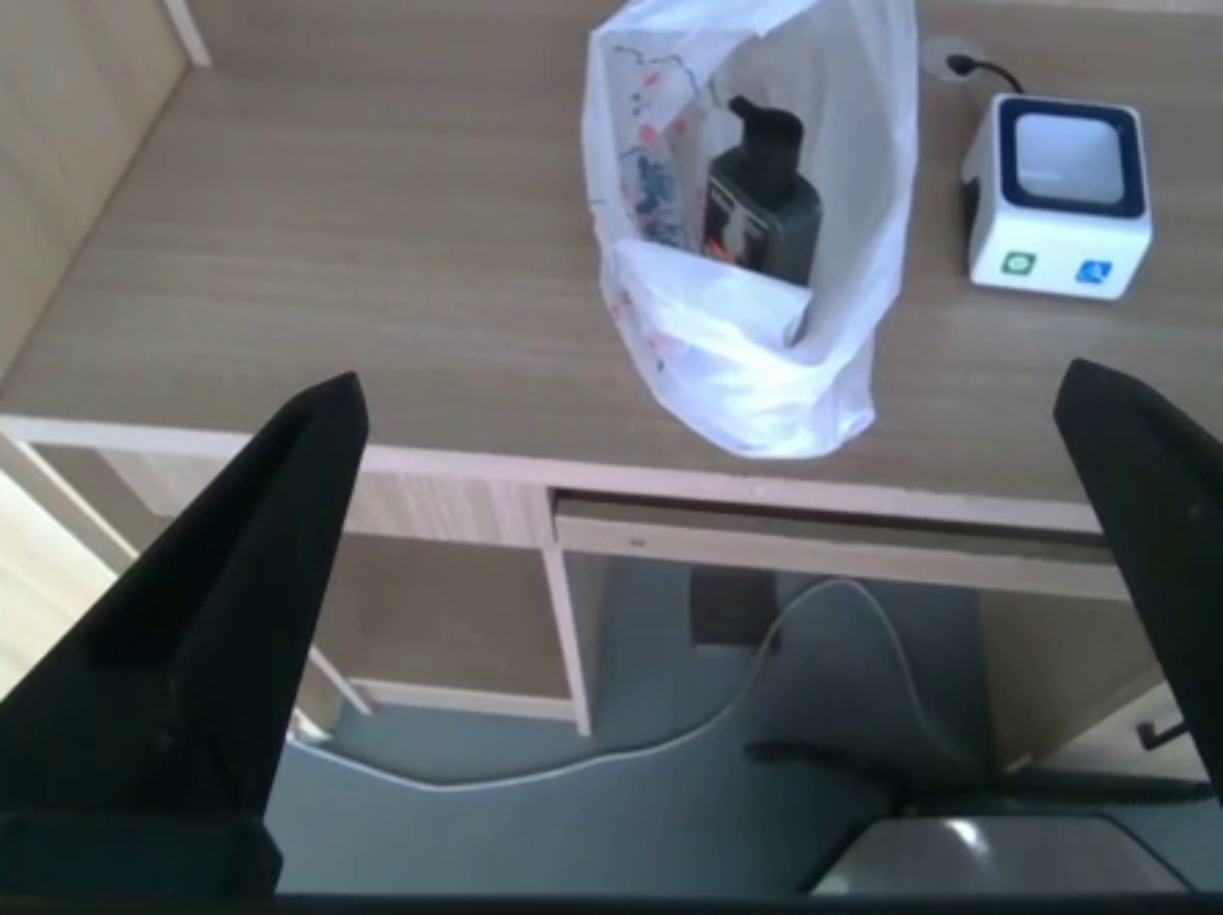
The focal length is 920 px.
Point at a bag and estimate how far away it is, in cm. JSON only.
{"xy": [773, 20], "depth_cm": 63.5}
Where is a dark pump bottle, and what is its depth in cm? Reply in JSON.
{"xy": [762, 210], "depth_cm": 48.6}
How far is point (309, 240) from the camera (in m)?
0.609
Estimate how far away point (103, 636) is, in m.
0.083
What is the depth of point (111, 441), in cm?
54.3
